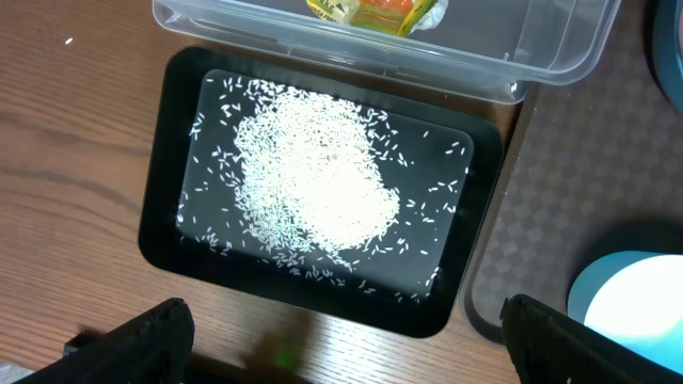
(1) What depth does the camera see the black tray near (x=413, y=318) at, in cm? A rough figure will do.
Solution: 31 cm or so.
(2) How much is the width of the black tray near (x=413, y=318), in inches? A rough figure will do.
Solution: About 8 in across.
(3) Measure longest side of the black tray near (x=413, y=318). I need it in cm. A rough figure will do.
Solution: I'd put the black tray near (x=413, y=318) at 28 cm.
